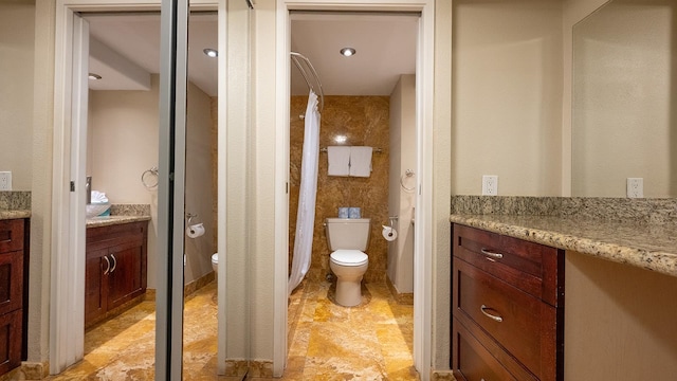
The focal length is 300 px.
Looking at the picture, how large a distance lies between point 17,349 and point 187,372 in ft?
2.13

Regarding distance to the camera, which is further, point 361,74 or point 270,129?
point 361,74

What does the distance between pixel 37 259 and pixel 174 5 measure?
73cm

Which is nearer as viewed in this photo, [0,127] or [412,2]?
[0,127]

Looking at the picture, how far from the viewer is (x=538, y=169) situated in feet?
5.57

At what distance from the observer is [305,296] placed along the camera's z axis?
3.04 meters

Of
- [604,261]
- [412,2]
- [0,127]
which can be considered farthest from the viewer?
[412,2]

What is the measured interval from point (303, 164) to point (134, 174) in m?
2.17

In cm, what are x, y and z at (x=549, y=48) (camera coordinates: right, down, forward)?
(118, -80, 170)

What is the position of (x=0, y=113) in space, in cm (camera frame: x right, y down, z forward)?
(-51, -11, 46)

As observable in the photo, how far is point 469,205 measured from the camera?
1667 mm

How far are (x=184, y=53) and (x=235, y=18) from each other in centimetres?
65

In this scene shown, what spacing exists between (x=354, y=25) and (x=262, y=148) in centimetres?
117

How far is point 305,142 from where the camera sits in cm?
282

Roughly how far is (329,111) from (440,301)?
2.63 m

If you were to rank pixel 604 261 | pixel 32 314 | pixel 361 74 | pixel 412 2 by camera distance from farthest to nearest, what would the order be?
pixel 361 74 > pixel 412 2 > pixel 604 261 > pixel 32 314

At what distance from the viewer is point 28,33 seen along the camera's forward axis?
0.48 metres

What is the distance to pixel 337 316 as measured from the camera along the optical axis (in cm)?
255

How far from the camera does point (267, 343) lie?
1.66 m

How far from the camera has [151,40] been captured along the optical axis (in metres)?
0.78

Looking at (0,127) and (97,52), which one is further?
(97,52)

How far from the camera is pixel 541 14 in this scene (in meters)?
1.70

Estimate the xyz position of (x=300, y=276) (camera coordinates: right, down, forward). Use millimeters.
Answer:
(-350, 804, 2830)
